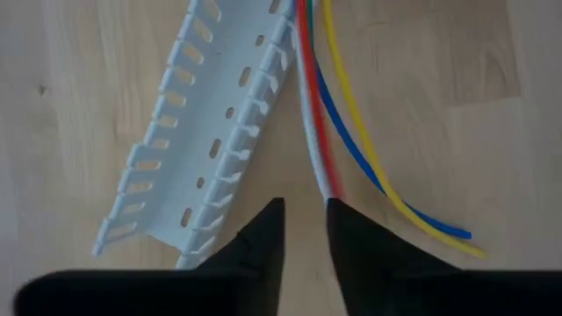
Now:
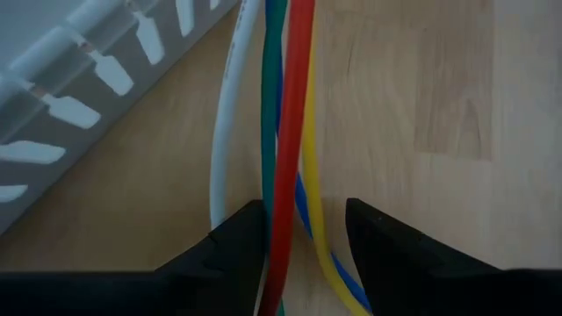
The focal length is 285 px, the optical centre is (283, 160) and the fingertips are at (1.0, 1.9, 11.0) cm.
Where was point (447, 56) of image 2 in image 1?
[459, 26]
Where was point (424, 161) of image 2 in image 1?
[456, 115]
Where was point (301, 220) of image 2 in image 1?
[372, 182]
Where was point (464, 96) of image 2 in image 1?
[483, 50]
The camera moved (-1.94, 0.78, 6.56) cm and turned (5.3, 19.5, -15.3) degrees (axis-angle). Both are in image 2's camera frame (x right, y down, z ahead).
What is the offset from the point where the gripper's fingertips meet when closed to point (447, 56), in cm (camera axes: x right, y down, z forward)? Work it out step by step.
Match in image 1: (459, 26)
Lens distortion: small
Corrected for the turn = (459, 26) rotated by (-5.3, -19.5, 15.3) degrees = (362, 103)
Shift in x = 362 - 447 = -85 px
Pixels from centre = 362 - 283 = 79 px
Depth = (focal length * move right - pixels from centre * move ahead) / shift = (285 * (-1.94) - 79 * 6.56) / (-85) = (-552.9 - 518.24) / (-85) = -1071.14 / (-85) = 12.6 cm
Right of the camera = (x - centre x) * depth / focal length = (447 - 283) * 12.6 / 285 = 7.3 cm
Down from the camera = (y - centre y) * depth / focal length = (56 - 160) * 12.6 / 285 = -4.6 cm
Offset = (right, down, depth) - fingertips = (7.3, -4.6, 12.6) - (1.0, 1.9, 11.0) = (6.3, -6.5, 1.6) cm
If I closed now, would that point be between the fingertips? no
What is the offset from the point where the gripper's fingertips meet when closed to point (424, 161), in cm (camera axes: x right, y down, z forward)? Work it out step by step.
Match in image 1: (456, 115)
Lens distortion: small
Corrected for the turn = (456, 115) rotated by (-5.3, -19.5, 15.3) degrees = (344, 175)
Shift in x = 344 - 424 = -80 px
Pixels from centre = 344 - 283 = 61 px
Depth = (focal length * move right - pixels from centre * move ahead) / shift = (285 * (-1.94) - 61 * 6.56) / (-80) = (-552.9 - 400.16) / (-80) = -953.06 / (-80) = 11.9 cm
Right of the camera = (x - centre x) * depth / focal length = (424 - 283) * 11.9 / 285 = 5.9 cm
Down from the camera = (y - centre y) * depth / focal length = (161 - 160) * 11.9 / 285 = 0.0 cm
Offset = (right, down, depth) - fingertips = (5.9, 0.0, 11.9) - (1.0, 1.9, 11.0) = (4.9, -1.9, 0.9) cm
If I closed now, would that point be between the fingertips? no
